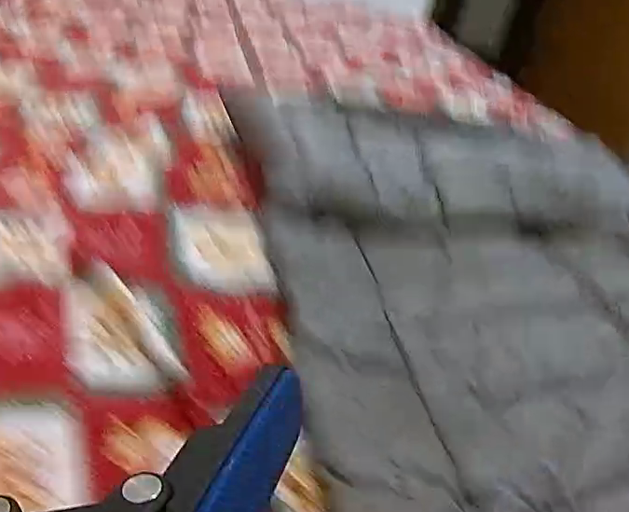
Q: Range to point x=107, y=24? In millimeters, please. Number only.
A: 874
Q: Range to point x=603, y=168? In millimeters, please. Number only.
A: 644
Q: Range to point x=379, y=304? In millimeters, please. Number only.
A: 377
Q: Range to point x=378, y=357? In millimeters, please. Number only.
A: 333
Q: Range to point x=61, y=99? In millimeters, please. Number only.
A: 586
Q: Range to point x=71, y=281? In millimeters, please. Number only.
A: 349
